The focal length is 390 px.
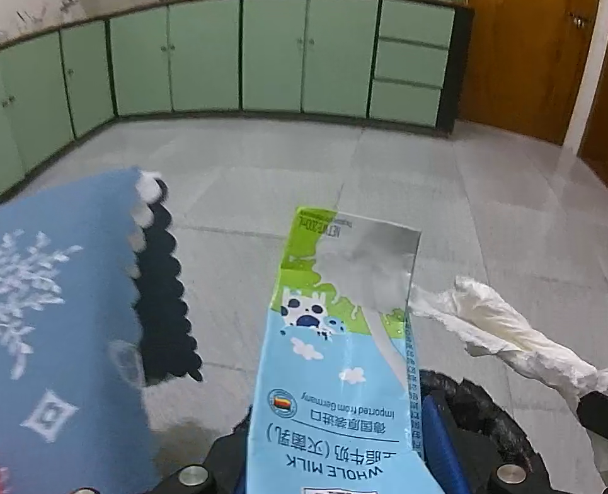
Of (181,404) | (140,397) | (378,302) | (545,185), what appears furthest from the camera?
(545,185)

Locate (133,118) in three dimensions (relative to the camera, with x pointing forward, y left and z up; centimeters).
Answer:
(231.2, 114.4, 88.3)

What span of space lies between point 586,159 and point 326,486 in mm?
2758

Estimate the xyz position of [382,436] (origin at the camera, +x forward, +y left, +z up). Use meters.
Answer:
(0.091, -0.020, -0.050)

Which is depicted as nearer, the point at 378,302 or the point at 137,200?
the point at 378,302

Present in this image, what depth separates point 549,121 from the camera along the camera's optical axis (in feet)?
7.044

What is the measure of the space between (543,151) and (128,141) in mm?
2431

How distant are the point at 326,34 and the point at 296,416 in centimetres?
203.0

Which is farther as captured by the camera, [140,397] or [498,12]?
[498,12]

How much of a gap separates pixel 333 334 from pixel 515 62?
261.4 centimetres

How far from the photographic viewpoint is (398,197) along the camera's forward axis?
1.365 metres

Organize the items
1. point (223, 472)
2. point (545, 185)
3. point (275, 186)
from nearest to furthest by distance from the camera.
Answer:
point (223, 472) → point (275, 186) → point (545, 185)

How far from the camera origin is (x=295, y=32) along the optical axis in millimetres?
1797

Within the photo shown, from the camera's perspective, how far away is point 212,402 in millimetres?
698

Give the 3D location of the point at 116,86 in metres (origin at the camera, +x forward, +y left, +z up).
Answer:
(2.153, 1.235, 1.075)

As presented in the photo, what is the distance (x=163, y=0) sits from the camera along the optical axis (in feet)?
5.982

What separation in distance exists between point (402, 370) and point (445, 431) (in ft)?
0.096

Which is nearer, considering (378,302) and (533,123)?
(378,302)

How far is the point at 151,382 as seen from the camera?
57.3 centimetres

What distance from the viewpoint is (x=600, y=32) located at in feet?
5.394

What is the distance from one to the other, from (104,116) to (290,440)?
8.562 feet

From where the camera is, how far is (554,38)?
183.4cm

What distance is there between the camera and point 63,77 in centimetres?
171.0
